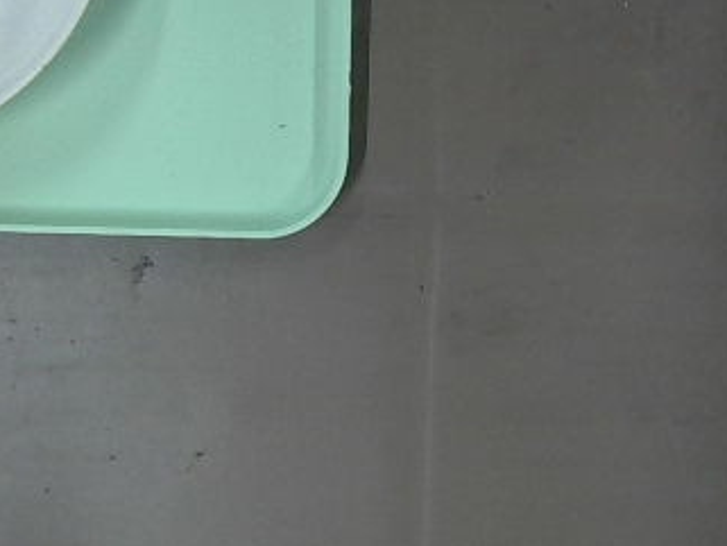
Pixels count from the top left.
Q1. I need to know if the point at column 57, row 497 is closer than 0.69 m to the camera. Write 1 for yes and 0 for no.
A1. 1

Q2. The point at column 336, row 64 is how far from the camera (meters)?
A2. ~0.425 m

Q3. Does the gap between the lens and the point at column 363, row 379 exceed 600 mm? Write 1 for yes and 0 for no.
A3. 0

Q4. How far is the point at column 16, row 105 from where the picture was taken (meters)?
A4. ~0.426 m

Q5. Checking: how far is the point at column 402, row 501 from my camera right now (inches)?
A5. ~17.8 in

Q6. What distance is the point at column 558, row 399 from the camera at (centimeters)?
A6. ~44.7 cm

